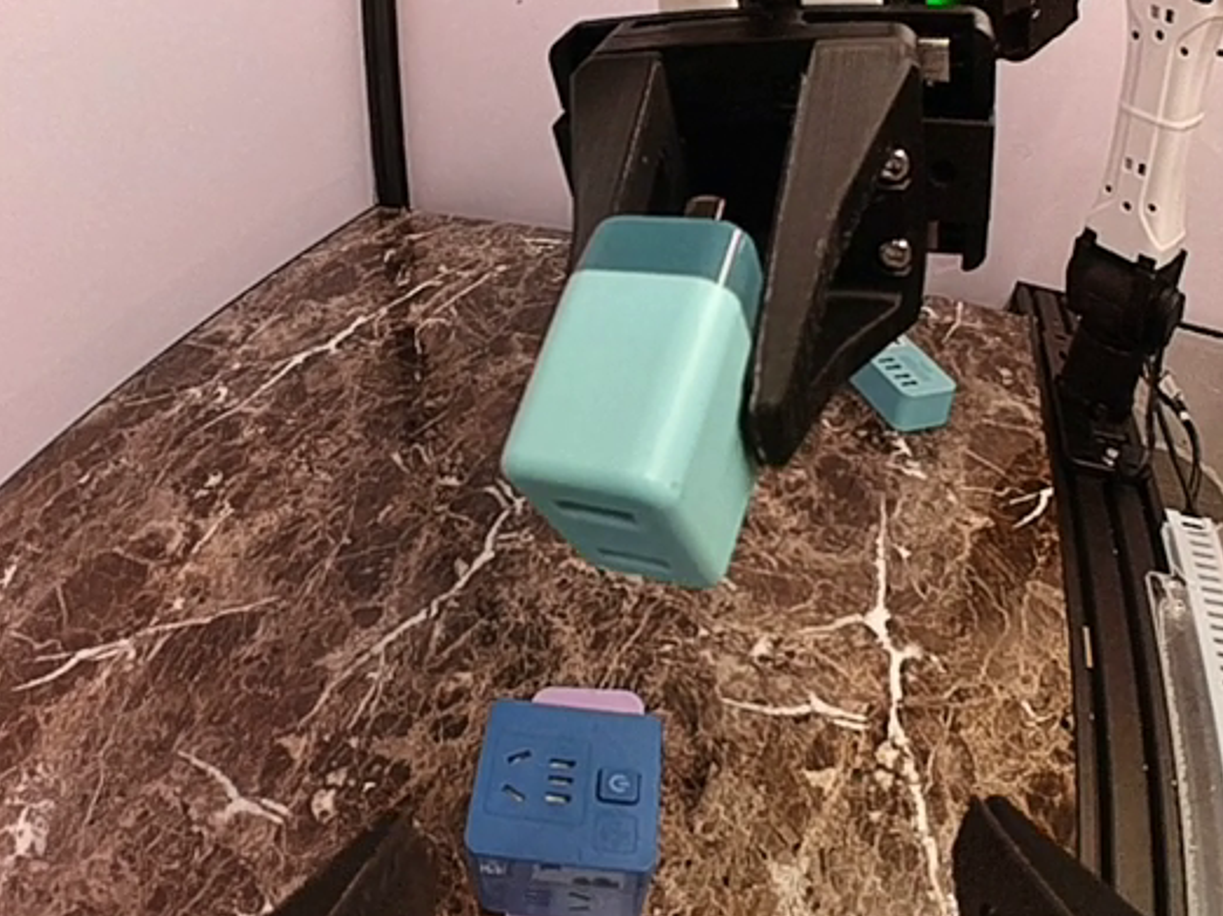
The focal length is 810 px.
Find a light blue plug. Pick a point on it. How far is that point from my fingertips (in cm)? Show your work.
Where the fingertips would meet: at (698, 850), depth ≈ 9.2 cm
Light blue plug: at (629, 455), depth ≈ 9.9 cm
Ahead = object depth − fingertip depth = 9.9 − 9.2 = 0.7 cm
Right of the fingertips ≈ -0.9 cm
Down from the fingertips ≈ -5.0 cm
Distance = √(ahead² + right² + down²) = √(0.7² + (-0.9)² + (-5.0)²) = 5.1 cm
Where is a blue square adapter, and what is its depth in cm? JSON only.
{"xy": [565, 807], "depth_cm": 22.8}
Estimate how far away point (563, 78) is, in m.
0.178
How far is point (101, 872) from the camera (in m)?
0.253
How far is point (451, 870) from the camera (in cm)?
28.8
